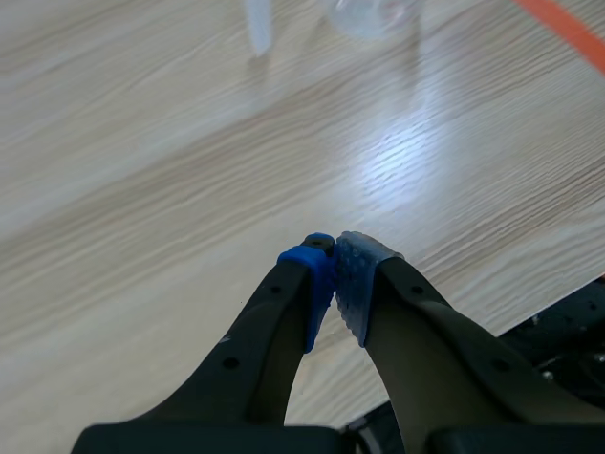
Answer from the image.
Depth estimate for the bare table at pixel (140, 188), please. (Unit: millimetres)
approximately 255 mm
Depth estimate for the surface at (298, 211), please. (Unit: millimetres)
approximately 233 mm
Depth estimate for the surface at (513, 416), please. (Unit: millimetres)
approximately 55 mm
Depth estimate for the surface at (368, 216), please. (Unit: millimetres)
approximately 226 mm
